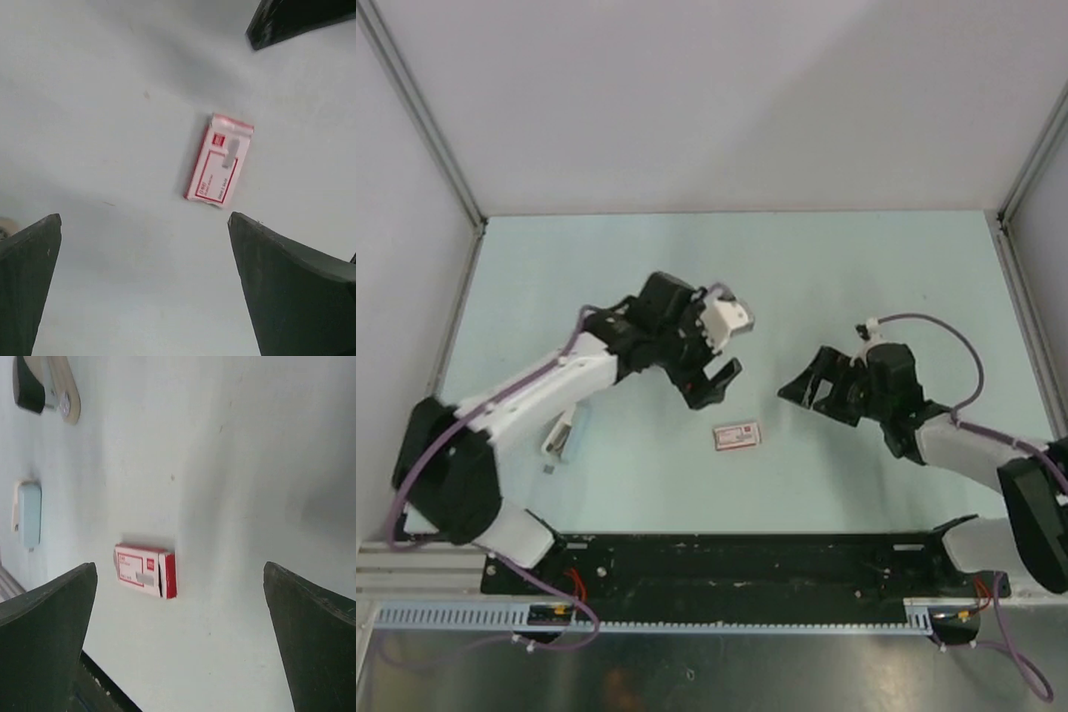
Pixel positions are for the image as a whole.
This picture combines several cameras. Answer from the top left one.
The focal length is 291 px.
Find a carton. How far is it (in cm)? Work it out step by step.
Location: (218, 159)
Edges: (207, 202), (232, 120)
Size in the image = √((232 - 207)² + (202 - 120)²) = 86 px
Real size ≈ 7.7 cm
Depth = focal length · real size / size in the image = 291 · 7.7 / 86 = 26.1 cm
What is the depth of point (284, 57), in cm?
25.6
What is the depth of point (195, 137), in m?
0.263
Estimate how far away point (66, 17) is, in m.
0.248
